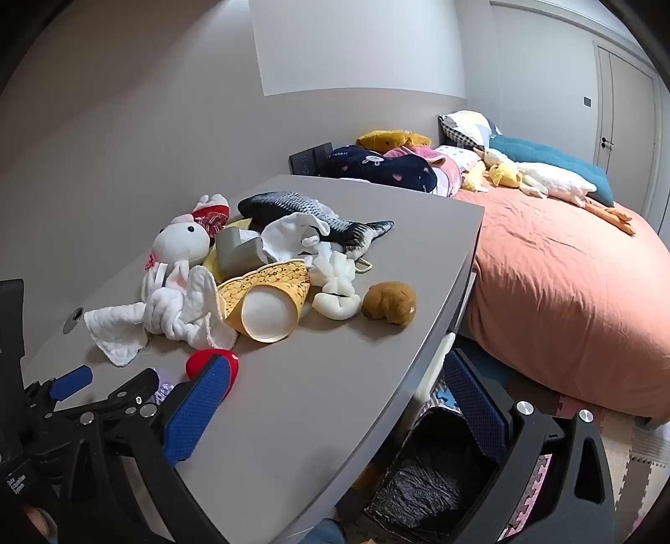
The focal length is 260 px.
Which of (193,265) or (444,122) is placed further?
(444,122)

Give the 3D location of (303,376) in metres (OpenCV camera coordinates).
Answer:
(-0.025, 0.072, 0.188)

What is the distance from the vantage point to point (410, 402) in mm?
484

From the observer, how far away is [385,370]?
0.184 metres

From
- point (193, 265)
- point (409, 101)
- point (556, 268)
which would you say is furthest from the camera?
point (409, 101)

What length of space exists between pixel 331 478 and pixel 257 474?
0.161ft

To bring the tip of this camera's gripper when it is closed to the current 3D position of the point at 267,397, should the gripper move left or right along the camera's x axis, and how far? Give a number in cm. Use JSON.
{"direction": "left", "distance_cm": 5.2}

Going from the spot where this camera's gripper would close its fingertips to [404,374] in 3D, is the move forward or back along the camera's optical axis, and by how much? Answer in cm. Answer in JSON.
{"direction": "forward", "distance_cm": 5.0}

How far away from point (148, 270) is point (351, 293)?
24.7 cm

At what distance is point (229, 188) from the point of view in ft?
1.701

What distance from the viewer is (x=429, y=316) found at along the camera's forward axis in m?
0.217

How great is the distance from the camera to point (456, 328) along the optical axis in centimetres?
59.6

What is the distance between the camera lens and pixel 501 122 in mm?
1832

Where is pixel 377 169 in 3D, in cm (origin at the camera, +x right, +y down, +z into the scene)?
(9.9, -26.8, 56.4)

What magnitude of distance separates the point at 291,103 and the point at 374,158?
266 mm

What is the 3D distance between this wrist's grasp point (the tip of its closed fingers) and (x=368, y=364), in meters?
0.070

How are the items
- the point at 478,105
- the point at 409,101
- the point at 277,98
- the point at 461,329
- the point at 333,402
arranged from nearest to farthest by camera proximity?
the point at 333,402, the point at 277,98, the point at 461,329, the point at 409,101, the point at 478,105

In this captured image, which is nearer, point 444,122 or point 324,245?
point 324,245

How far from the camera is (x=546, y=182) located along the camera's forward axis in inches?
39.47

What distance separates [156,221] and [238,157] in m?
0.231

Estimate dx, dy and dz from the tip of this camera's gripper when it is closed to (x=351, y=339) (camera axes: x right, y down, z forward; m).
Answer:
(0.012, 0.011, 0.081)

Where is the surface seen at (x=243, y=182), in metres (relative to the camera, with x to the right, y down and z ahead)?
(-0.215, -0.233, 0.541)

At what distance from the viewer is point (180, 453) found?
0.202 feet

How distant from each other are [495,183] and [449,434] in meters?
1.232

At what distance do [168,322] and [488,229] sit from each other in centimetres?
96.3

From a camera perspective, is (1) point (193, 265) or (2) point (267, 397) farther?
(1) point (193, 265)

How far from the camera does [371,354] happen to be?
0.644 feet
